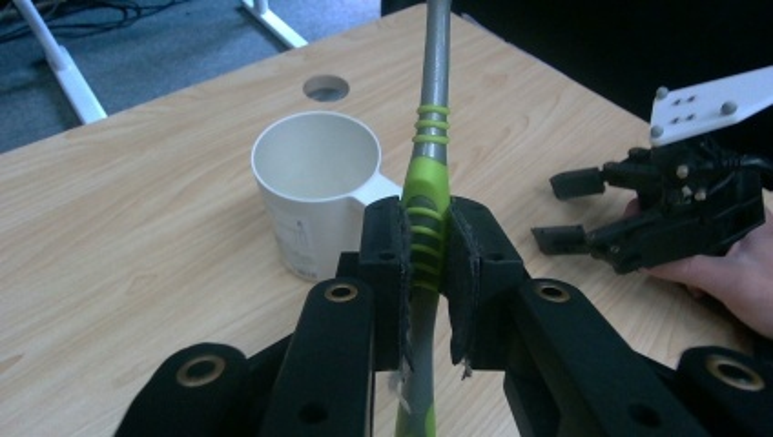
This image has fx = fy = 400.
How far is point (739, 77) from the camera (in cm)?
22.5
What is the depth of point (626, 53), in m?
1.085
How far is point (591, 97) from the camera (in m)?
0.462
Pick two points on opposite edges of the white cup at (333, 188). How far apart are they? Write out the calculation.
Actual size ≈ 6.8 cm
Edges: (268, 210), (380, 173)
Size in pixels = √((380 − 268)² + (210 − 173)²) = 118 px
